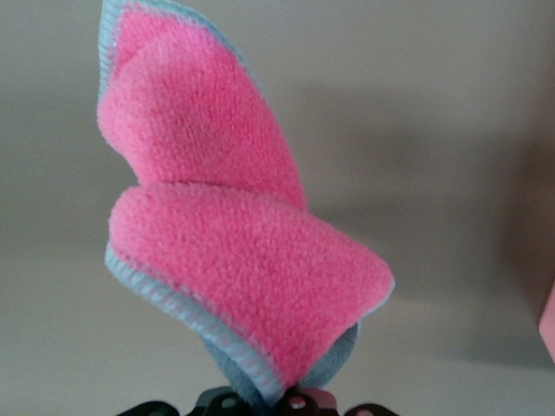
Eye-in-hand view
<question>The point at (233, 120) — depth?</question>
<answer>141 millimeters</answer>
<question>Which would the camera see as farther away: the point at (317, 113) or the point at (116, 326)?</question>
<answer>the point at (116, 326)</answer>
<question>How much distance separates the camera from the point at (306, 113)?</question>
<answer>324 millimeters</answer>
<question>depth from camera for the point at (206, 297)</question>
<answer>110 millimeters</answer>
<question>Do you think the point at (107, 138) or the point at (222, 367) is closer to the camera?</question>
<answer>the point at (222, 367)</answer>
<question>Give me the direct distance from the point at (317, 113) to the point at (107, 138).</question>
<answer>207 millimeters</answer>
<question>What is the direct line distance between the point at (306, 113) and the point at (206, 297)?</question>
<answer>239 millimeters</answer>
<question>What is the distance between the point at (116, 326) and the point at (233, 120), measured point to point?</question>
<answer>358 millimeters</answer>
